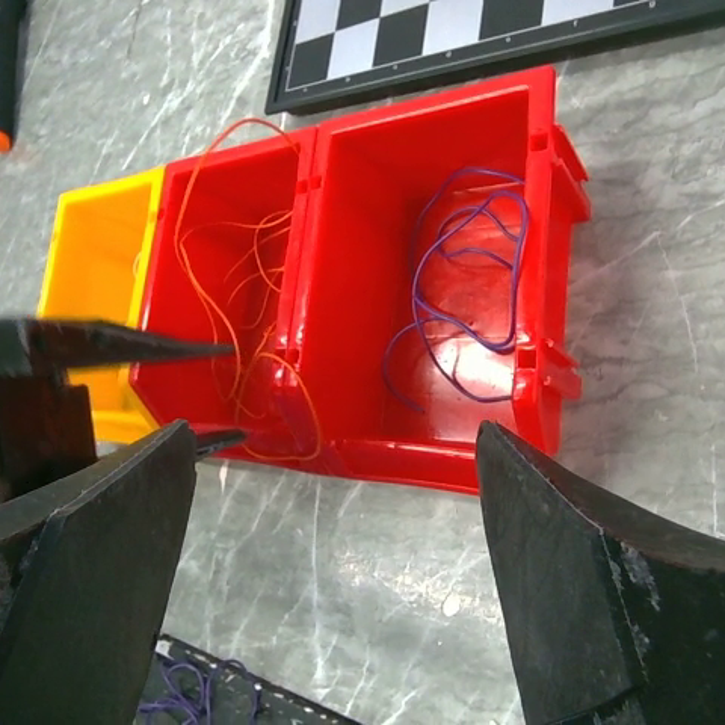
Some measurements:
Which lies nearer to the arm's fingertips, the chessboard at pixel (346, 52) or the yellow bin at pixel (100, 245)?
The chessboard
